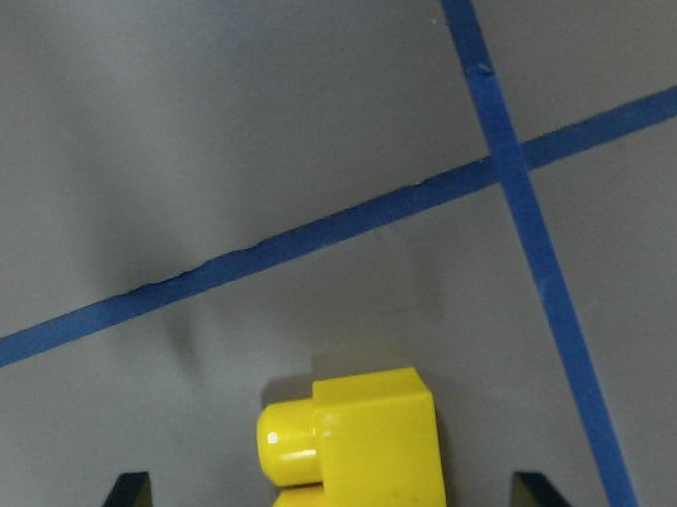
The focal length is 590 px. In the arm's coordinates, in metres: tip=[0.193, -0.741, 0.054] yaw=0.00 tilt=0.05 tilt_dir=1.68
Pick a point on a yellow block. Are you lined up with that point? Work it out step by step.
Yellow block: pixel (356, 472)
Going straight down, the gripper lands at: (329, 445)
Offset right in the picture ≈ 0.008 m
Offset up in the picture ≈ -0.009 m
Picture right, in the arm's axes = (cos(yaw), sin(yaw)) = (cos(0.00), sin(0.00)) = (1.000, 0.000)
Picture up, in the arm's axes = (-sin(yaw), cos(yaw)) = (0.000, 1.000)
Move = offset right · picture right + offset up · picture up = 0.008 · (1.000, 0.000) + (-0.009) · (0.000, 1.000) = (0.008, -0.009) m
Target = tip + move = (0.193, -0.741) + (0.008, -0.009) = (0.201, -0.750) m
Length of the move = √(0.008² + (-0.009)²) = 0.012 m
Lined up (within 0.02 m)? 0.012 < 0.02, so yes
